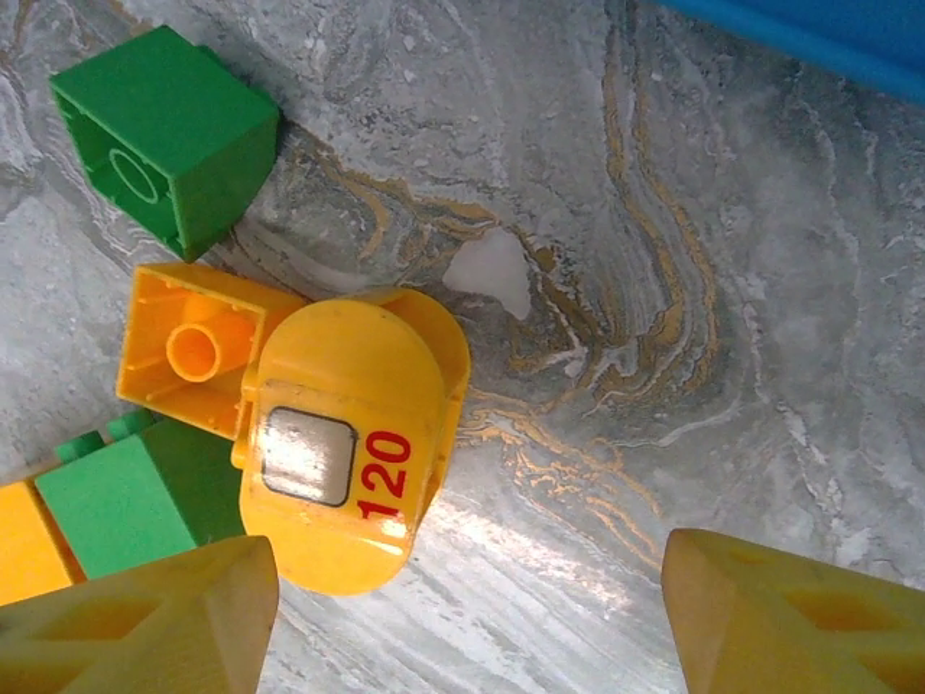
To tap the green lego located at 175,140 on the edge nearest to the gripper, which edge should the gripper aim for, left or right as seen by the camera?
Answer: right
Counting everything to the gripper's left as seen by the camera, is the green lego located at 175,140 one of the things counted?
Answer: yes
